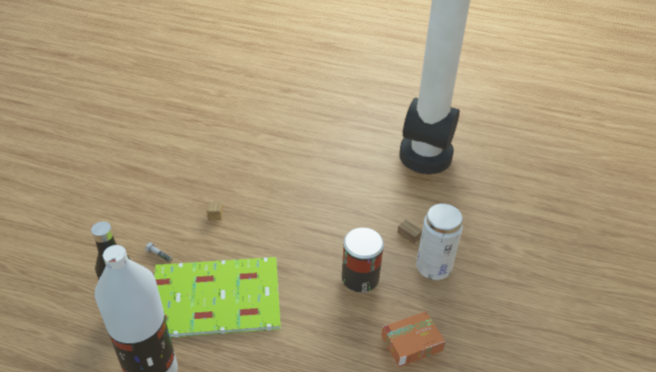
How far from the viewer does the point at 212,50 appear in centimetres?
183.0

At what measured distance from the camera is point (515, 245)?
51.99 inches

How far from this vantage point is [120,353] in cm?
98.5

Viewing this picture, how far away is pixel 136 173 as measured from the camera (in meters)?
1.450

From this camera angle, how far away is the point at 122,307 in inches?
35.38

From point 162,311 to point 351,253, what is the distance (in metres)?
0.354

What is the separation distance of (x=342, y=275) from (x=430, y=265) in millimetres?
169

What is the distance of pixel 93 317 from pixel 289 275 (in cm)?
37.3

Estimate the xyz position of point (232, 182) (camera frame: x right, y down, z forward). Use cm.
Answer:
(-21.5, -0.9, 143.6)

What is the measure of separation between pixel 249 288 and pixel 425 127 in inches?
20.55

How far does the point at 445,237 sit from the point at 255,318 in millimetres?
375

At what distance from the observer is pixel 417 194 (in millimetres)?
1421

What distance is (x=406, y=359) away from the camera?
1101 millimetres

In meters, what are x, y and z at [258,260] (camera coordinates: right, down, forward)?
(-0.137, 0.148, 1.259)

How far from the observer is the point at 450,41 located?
1.243 m

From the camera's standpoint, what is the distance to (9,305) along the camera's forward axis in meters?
1.181

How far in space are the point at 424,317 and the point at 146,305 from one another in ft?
1.637

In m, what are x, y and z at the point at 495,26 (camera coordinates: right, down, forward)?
(0.515, -0.490, 1.963)
